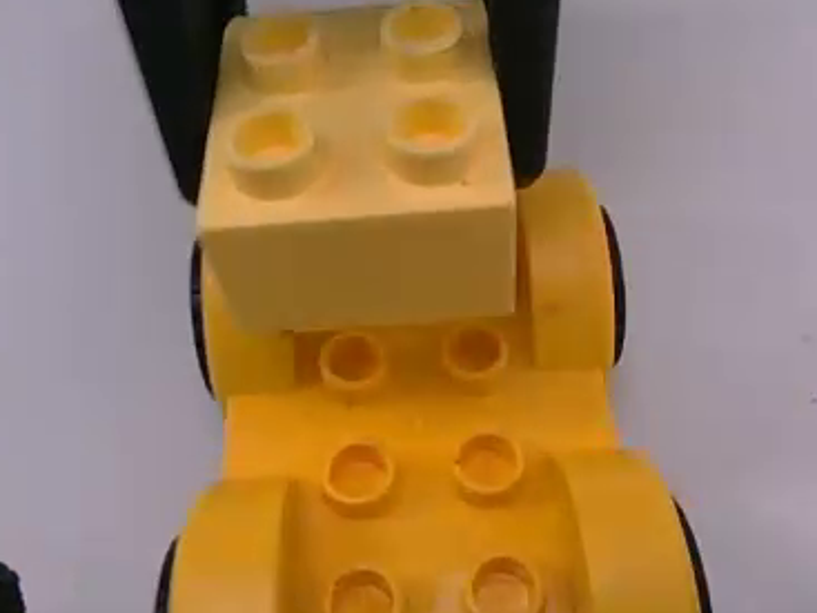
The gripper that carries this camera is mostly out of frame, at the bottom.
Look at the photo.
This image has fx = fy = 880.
Estimate how far from the lens the paler yellow block at 359,186 is. (in centimeters) No need to be exact. Leave out the unit.
9

Compared with the jaws, is the curved yellow block at 637,594 on the left or the right?
right

distance camera the curved yellow block at 637,594
(in centimeters) No need to be exact. Leave out the unit.
9

In the left-right direction, how far is the paler yellow block at 359,186 from the fingers (centimeters)? No need to be exact. Leave out the unit. Positive means right.
-1

